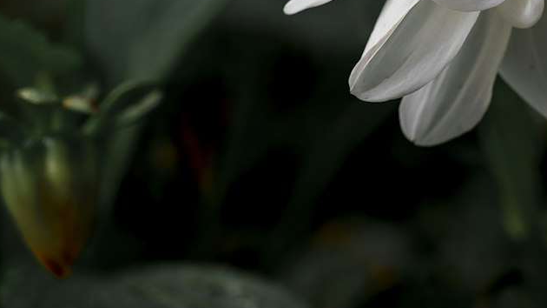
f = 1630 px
Estimate depth: the flower bud at column 51, row 197. Measure in centimeters. A rough figure will do.
Answer: 31 cm
Is the gap between the camera and the point at column 389, row 251 smaller than 86 cm? (yes/no)
Answer: Yes
Say the depth of the point at column 498, row 63. Measure in centimeters. A rough figure will do.
Answer: 28 cm
For the point at column 239, row 247 and the point at column 418, row 60, which is farther from the camera?
Answer: The point at column 239, row 247
